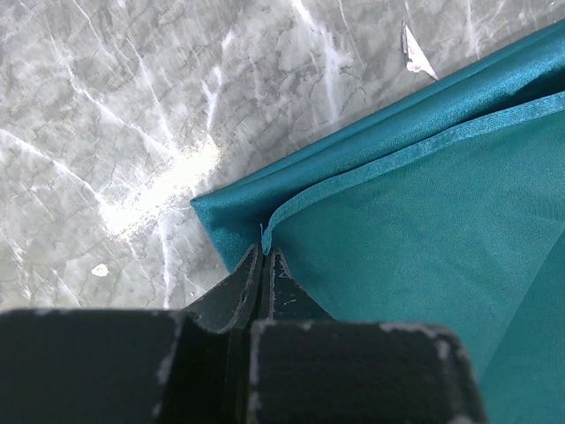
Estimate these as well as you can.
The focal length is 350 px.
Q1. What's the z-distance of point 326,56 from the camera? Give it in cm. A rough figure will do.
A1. approximately 15cm

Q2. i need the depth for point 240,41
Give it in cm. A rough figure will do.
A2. approximately 15cm

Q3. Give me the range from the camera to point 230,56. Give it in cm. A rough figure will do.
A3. approximately 15cm

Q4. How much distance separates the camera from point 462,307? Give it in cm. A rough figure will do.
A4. approximately 18cm

